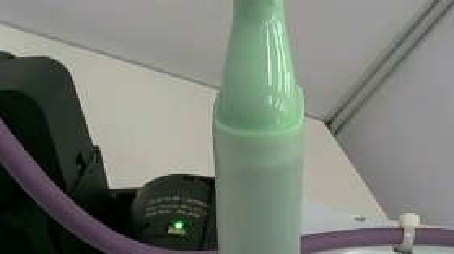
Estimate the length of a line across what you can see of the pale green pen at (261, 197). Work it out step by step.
Physical size ≈ 1.4 cm
Edge pixels: (217, 197), (301, 197)
Size in pixels = 301 - 217 = 84 px
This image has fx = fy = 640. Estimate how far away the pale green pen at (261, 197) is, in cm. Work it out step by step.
Depth = focal length × physical size / size in pixels = 640 × 1.4 / 84 = 10.7 cm
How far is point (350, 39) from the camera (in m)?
0.99
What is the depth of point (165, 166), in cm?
68.9
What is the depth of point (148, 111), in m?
0.75
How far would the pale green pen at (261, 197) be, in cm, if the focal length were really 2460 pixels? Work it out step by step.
Depth = focal length × physical size / size in pixels = 2460 × 1.4 / 84 = 41.0 cm
